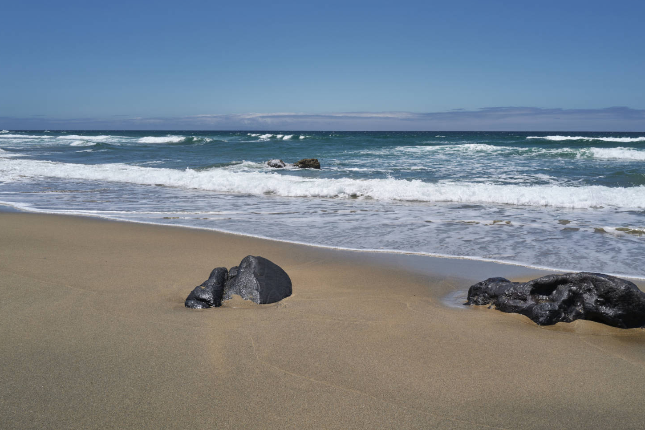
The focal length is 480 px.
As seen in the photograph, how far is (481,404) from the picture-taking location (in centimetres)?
215

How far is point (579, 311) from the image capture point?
3.18m

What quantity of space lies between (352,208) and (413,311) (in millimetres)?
5372

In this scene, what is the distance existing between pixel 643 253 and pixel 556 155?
2125cm

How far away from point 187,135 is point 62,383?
7770 cm

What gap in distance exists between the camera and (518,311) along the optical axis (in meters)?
3.36

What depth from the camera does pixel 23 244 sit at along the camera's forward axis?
17.7 ft

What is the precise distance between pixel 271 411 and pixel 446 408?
76 centimetres

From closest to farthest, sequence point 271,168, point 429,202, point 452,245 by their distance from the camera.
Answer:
point 452,245, point 429,202, point 271,168

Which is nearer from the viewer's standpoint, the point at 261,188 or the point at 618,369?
the point at 618,369

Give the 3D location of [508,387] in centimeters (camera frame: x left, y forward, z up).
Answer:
(-90, 231, -84)

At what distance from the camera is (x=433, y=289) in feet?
13.3

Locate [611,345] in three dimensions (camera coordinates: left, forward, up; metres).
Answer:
(-1.75, 2.84, -0.79)

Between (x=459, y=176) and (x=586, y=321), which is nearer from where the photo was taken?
(x=586, y=321)

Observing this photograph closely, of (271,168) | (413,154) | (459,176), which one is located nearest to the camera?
(459,176)

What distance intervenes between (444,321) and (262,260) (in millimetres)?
1478

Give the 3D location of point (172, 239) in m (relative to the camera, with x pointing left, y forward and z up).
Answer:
(1.85, 5.98, -0.29)

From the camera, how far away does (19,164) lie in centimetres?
1826

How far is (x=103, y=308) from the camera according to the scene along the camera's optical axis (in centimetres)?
336

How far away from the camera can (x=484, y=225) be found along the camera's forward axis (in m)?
6.91

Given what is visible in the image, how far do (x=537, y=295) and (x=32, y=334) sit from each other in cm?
327

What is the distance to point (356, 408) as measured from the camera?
2104 millimetres
